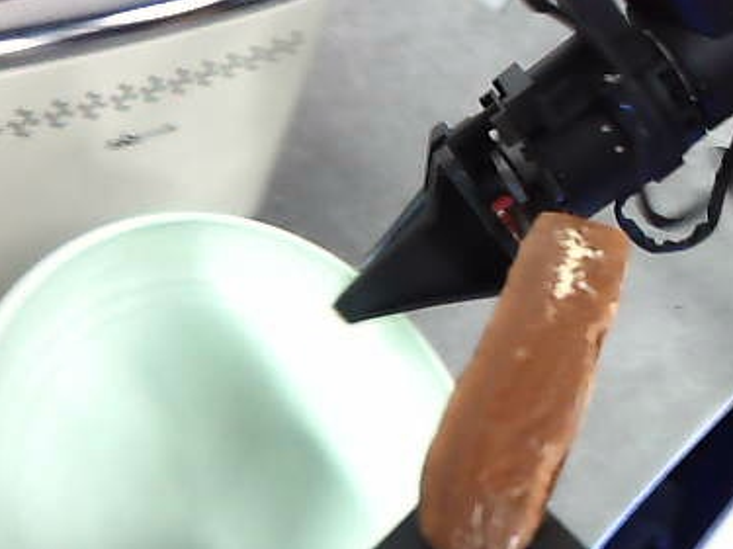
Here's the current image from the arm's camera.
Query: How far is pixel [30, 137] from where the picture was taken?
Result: 33.1 centimeters
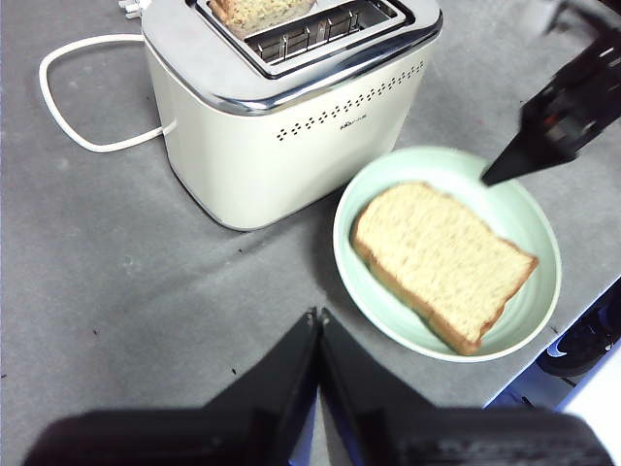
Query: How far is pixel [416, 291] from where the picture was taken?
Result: 39.1 centimeters
